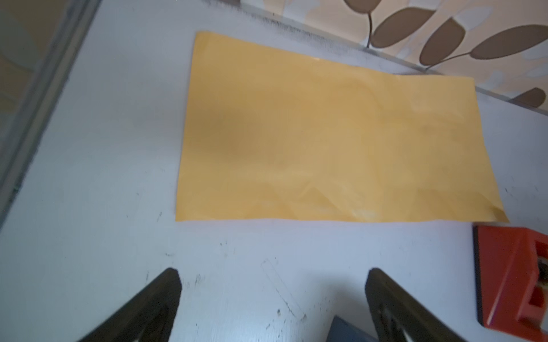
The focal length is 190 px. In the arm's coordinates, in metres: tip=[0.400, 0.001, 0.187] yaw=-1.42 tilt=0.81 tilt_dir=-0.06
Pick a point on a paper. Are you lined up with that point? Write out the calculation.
Paper: at (325, 142)
Where the gripper would land if lowered straight down: (242, 254)
Gap right in the image ≈ 0.131 m
Gap up in the image ≈ 0.161 m
Image right, in the arm's axes = (cos(yaw), sin(yaw)) = (cos(-1.42), sin(-1.42)) = (0.150, -0.989)
Image up, in the arm's axes = (-sin(yaw), cos(yaw)) = (0.989, 0.150)
Move = gap right × image right + gap up × image up = 0.131 × (0.150, -0.989) + 0.161 × (0.989, 0.150) = (0.179, -0.105) m
Target = tip + move = (0.400, 0.001) + (0.179, -0.105) = (0.579, -0.104) m
Distance to move = √(0.179² + (-0.105)²) = 0.208 m
Lined up (within 0.02 m)? 0.208 ≥ 0.02, so no
